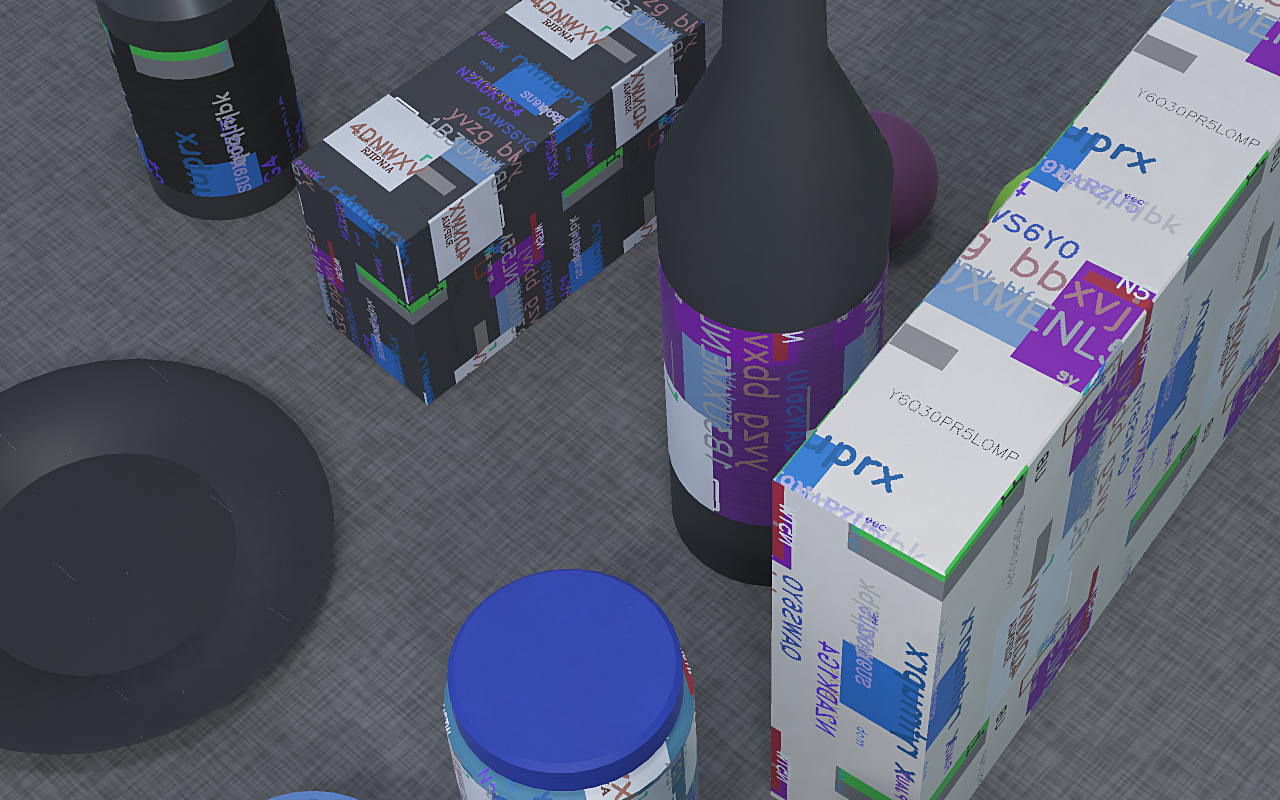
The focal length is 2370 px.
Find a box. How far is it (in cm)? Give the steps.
Position in the image: (496, 181)
Edge pixels: (326, 309), (700, 19)
Apparent size = √((700 − 326)² + (309 − 19)²) = 473 px
Actual size ≈ 18.7 cm
Depth = focal length × actual size / apparent size = 2370 × 18.7 / 473 = 93.7 cm
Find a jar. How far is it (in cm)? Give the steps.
Position in the image: (570, 694)
Edge pixels: (446, 684), (693, 684)
Apparent size = 693 − 446 = 247 px
Actual size ≈ 7.5 cm
Depth = focal length × actual size / apparent size = 2370 × 7.5 / 247 = 72.0 cm
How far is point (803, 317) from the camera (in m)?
0.75
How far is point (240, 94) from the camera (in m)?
0.95
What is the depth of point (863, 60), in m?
1.04
